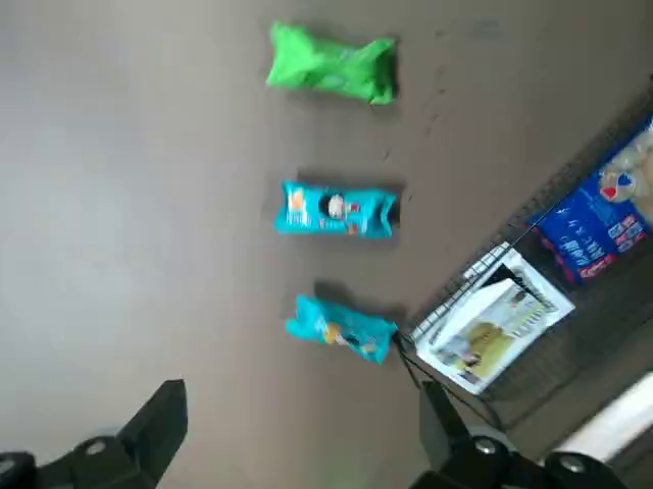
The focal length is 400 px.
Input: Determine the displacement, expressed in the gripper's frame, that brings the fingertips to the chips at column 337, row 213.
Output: 1.7 centimeters right; 5.8 centimeters up; 26.8 centimeters forward
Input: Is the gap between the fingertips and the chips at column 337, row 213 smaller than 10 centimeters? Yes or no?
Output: no
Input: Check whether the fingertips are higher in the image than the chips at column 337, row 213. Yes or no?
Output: no
